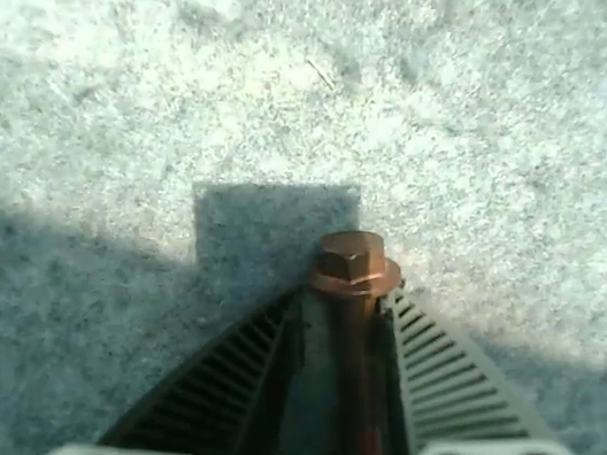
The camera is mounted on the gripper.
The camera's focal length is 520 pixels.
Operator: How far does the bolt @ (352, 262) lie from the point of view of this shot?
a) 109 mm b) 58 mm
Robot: a
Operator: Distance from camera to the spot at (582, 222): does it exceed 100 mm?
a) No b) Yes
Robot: b
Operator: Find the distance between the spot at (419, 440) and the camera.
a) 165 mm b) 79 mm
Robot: b
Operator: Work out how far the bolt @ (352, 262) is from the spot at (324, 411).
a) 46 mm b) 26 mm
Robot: a
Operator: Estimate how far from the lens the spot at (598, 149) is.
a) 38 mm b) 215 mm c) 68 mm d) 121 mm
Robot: d
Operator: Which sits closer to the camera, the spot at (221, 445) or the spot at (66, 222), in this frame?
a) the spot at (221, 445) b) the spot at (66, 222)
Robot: a
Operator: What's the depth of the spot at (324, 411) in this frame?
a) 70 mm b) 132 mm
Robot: b
